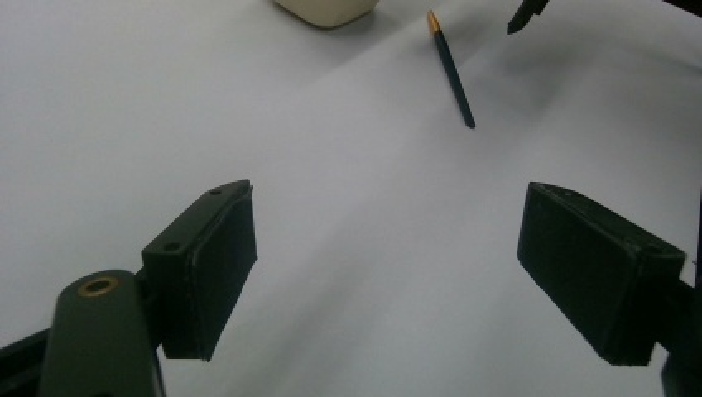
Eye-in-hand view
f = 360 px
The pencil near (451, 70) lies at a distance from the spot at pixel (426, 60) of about 0.9 inches.
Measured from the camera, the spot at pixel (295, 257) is 6.6 inches away.
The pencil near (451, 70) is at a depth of 10.8 inches.
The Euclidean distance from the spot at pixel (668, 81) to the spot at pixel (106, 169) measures 17.5 inches.
